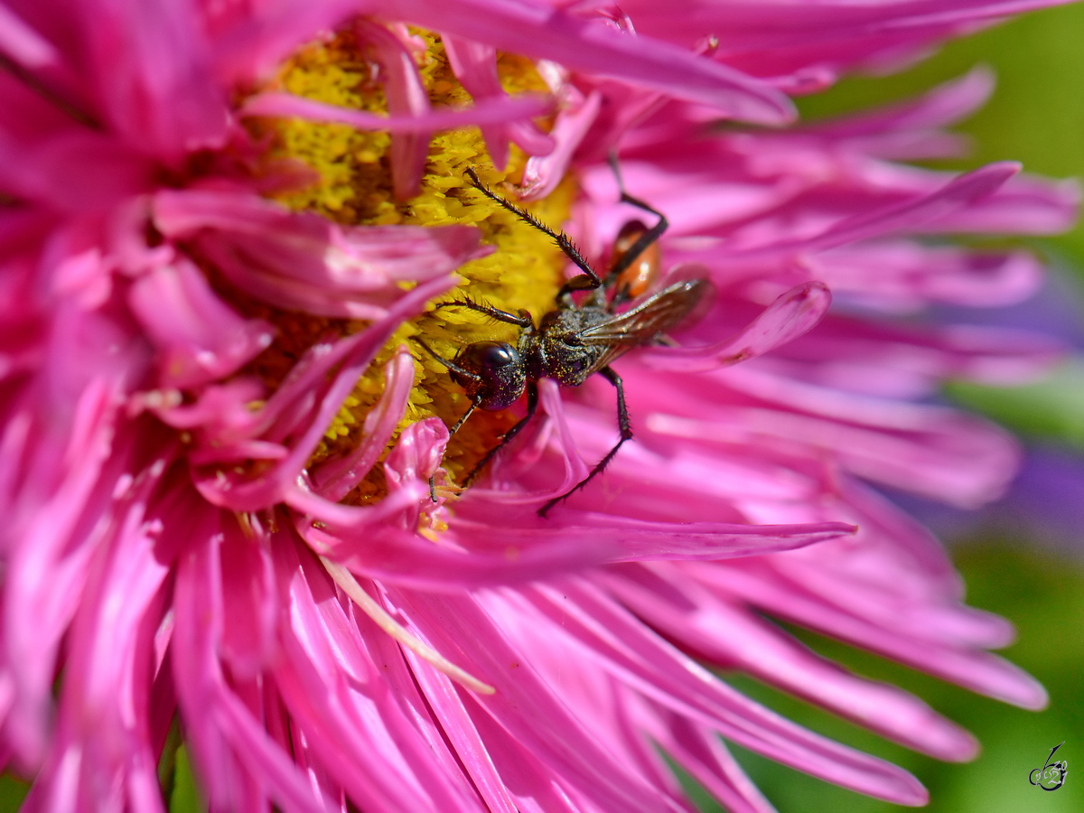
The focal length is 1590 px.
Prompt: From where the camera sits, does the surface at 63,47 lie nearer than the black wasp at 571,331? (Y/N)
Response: Y

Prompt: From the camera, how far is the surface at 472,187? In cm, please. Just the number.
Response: 5.4

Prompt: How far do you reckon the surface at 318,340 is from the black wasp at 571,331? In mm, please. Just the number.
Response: 16

